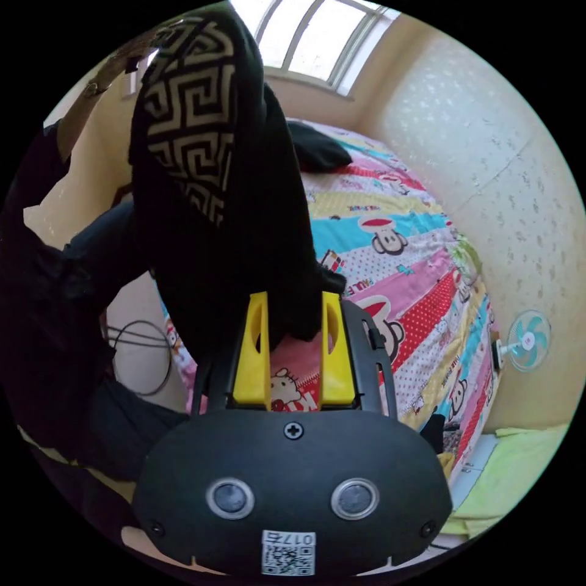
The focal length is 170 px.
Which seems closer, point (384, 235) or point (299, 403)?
point (299, 403)

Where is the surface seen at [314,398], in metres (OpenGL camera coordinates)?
(0.035, -0.160, -0.248)

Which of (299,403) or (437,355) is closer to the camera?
(299,403)

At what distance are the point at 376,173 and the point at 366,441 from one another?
0.921 m

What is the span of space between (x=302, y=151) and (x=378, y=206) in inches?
12.17

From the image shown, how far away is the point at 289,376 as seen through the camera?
247 mm

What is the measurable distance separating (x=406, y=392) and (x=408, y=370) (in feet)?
0.173

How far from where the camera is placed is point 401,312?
1.211 ft

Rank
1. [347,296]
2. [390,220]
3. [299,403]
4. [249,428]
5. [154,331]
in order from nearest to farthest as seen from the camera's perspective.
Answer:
[249,428] → [299,403] → [347,296] → [390,220] → [154,331]

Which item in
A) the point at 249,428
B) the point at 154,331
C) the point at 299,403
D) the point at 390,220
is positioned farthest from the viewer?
the point at 154,331

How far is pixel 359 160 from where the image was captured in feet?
1.997

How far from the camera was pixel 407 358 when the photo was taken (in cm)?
33.2

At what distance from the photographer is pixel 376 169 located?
2.065 ft

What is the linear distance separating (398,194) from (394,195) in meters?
0.057

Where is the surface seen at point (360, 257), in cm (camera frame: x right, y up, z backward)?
(16.7, 10.3, -39.1)

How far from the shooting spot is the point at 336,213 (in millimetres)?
414

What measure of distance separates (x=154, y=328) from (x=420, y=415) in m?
1.103

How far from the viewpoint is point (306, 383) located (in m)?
0.252

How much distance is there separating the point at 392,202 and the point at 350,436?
0.755 meters

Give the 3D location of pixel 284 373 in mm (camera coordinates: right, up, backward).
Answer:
(-12, -112, -246)

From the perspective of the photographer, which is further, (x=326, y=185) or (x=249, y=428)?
(x=326, y=185)

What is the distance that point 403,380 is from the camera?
309 millimetres

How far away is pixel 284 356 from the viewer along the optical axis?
0.254 metres
